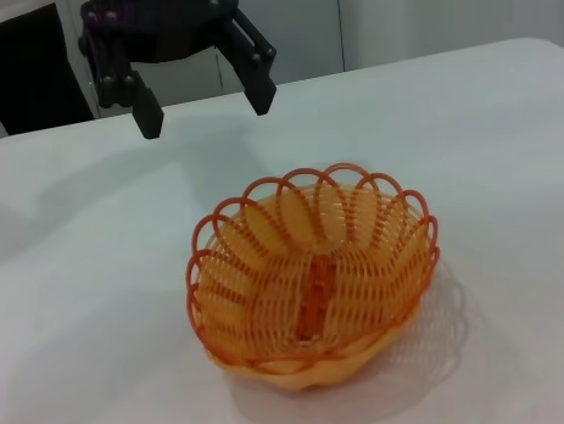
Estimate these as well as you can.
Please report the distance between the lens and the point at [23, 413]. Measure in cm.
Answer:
39.9 cm
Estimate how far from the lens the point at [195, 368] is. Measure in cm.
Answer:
41.6 cm
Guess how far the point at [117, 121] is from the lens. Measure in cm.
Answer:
74.0 cm
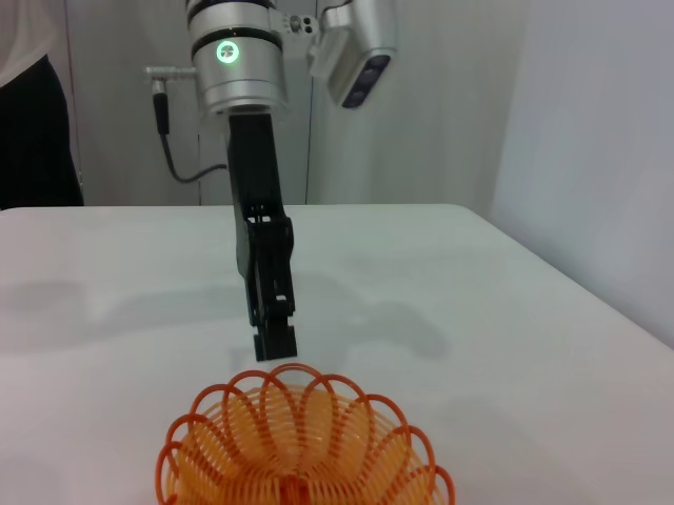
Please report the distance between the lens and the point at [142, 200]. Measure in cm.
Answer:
178.2 cm
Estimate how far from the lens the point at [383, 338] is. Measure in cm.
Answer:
54.8 cm
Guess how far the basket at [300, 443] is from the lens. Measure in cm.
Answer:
36.8 cm
